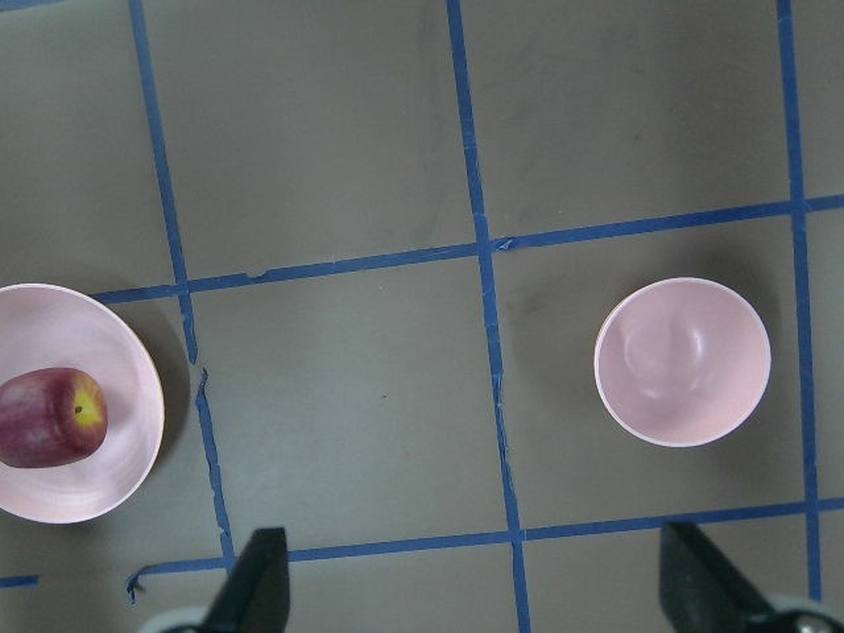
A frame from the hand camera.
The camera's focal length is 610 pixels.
(1) Can you tell me which way the gripper should slide sideways to line up with the apple?
Solution: left
(2) Without touching the camera, which way should the bowl at (x=681, y=348) be moved sideways so that it's centred horizontally in the frame?
Solution: left
